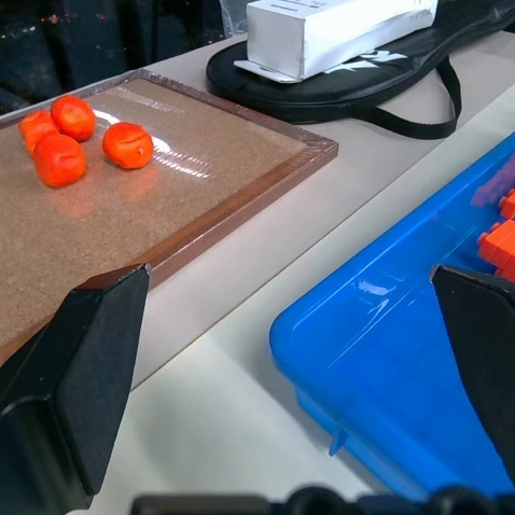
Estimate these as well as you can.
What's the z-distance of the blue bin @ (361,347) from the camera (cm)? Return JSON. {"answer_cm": 22.6}
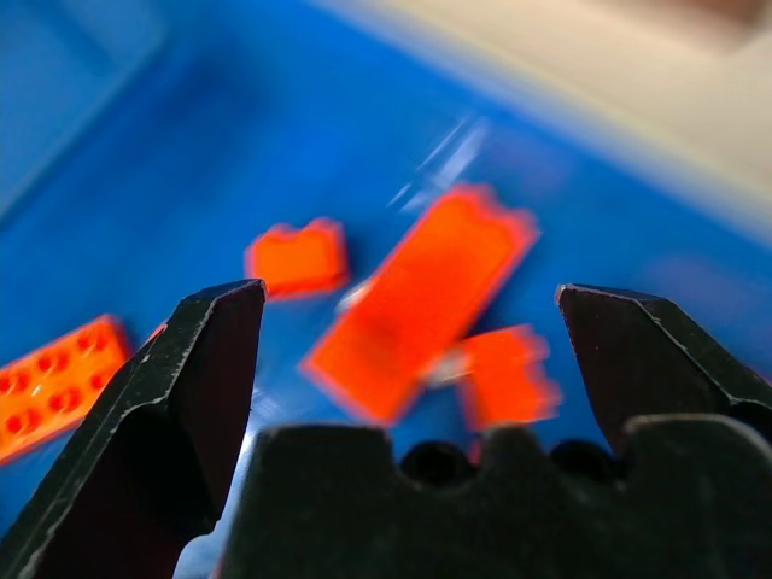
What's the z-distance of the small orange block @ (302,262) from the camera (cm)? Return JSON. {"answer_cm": 15.3}
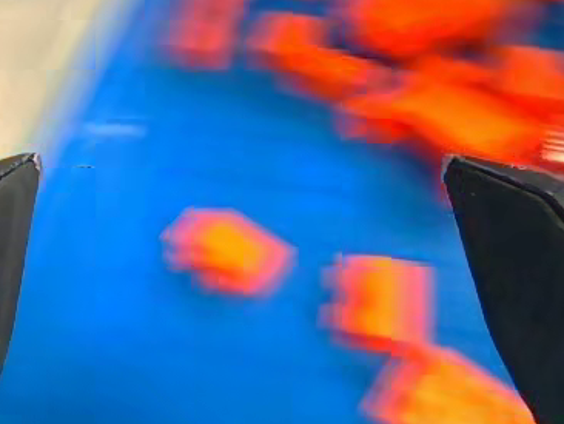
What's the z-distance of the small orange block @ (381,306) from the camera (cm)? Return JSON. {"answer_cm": 20.4}
